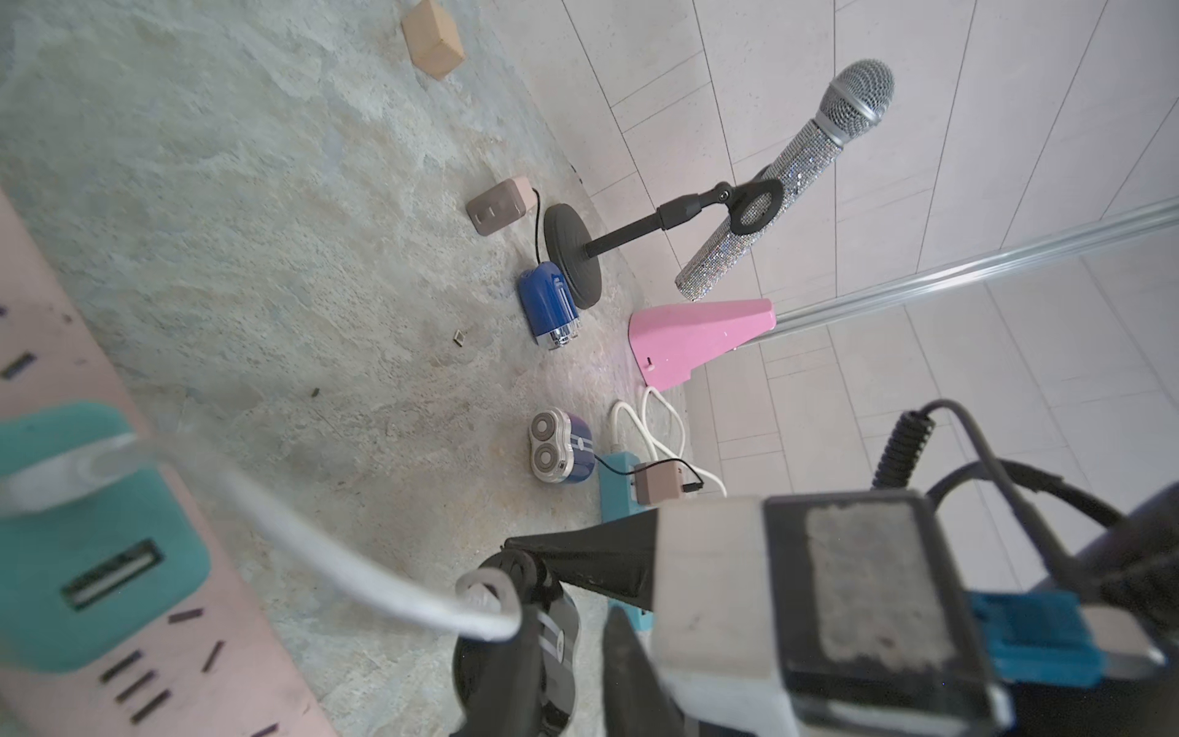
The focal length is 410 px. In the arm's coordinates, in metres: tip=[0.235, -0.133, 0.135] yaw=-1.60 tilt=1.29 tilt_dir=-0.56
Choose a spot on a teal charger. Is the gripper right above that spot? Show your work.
Teal charger: pixel (104, 559)
Going straight down, the gripper lands at: (572, 620)
Gap right in the image ≈ -0.066 m
Gap up in the image ≈ 0.009 m
Image right, in the arm's axes = (cos(yaw), sin(yaw)) = (cos(-1.60), sin(-1.60)) = (-0.029, -1.000)
Image up, in the arm's axes = (-sin(yaw), cos(yaw)) = (1.000, -0.029)
Move = gap right * image right + gap up * image up = -0.066 * (-0.029, -1.000) + 0.009 * (1.000, -0.029) = (0.011, 0.066) m
Target = tip + move = (0.235, -0.133) + (0.011, 0.066) = (0.246, -0.067) m
Length of the move = sqrt(0.011^2 + 0.066^2) = 0.067 m
Lined up (within 0.02 m)? 0.067 >= 0.02, so no
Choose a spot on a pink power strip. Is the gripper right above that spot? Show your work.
Pink power strip: pixel (202, 674)
Going straight down, the gripper lands at: (572, 620)
Gap right in the image ≈ -0.019 m
Gap up in the image ≈ -0.013 m
Image right, in the arm's axes = (cos(yaw), sin(yaw)) = (cos(-1.60), sin(-1.60)) = (-0.029, -1.000)
Image up, in the arm's axes = (-sin(yaw), cos(yaw)) = (1.000, -0.029)
Move = gap right * image right + gap up * image up = -0.019 * (-0.029, -1.000) + (-0.013) * (1.000, -0.029) = (-0.012, 0.019) m
Target = tip + move = (0.235, -0.133) + (-0.012, 0.019) = (0.223, -0.114) m
Length of the move = sqrt((-0.012)^2 + 0.019^2) = 0.022 m
Lined up (within 0.02 m)? 0.022 >= 0.02, so no
